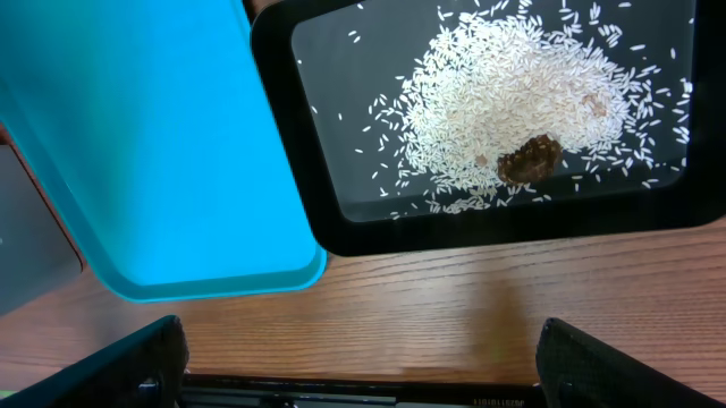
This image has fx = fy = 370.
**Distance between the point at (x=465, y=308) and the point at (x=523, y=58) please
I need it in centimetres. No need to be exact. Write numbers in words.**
Twenty-one centimetres

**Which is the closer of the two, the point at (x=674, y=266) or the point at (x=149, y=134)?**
The point at (x=674, y=266)

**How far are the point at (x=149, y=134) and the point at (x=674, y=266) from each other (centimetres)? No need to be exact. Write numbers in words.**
Forty-five centimetres

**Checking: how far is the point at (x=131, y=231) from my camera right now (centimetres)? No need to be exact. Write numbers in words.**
Forty centimetres

